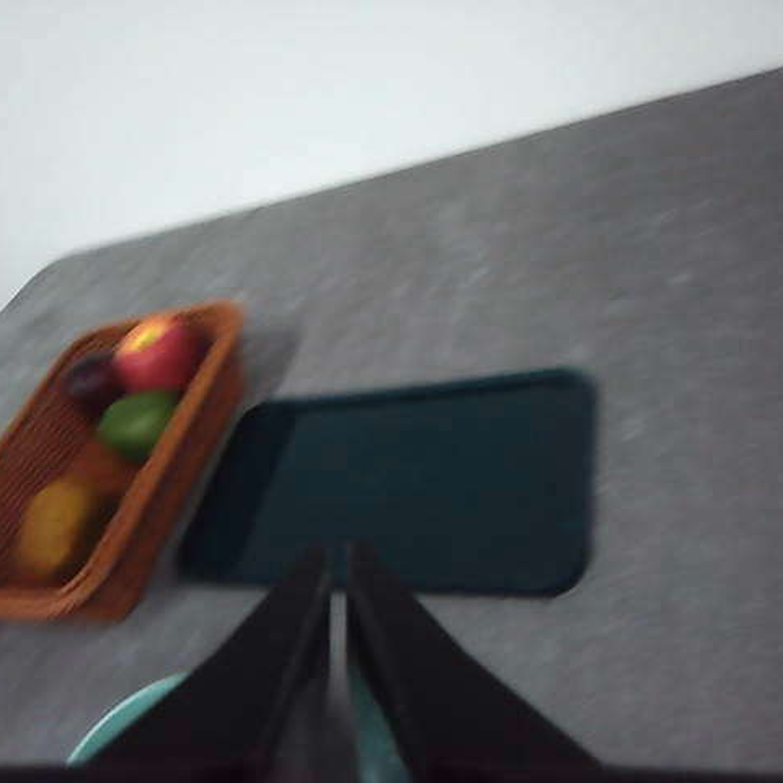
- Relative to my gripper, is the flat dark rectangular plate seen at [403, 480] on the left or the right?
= right
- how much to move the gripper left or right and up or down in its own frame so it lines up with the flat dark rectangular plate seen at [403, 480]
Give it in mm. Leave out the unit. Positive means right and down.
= [43, 149]
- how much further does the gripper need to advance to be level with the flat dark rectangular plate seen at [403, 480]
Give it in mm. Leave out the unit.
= 307
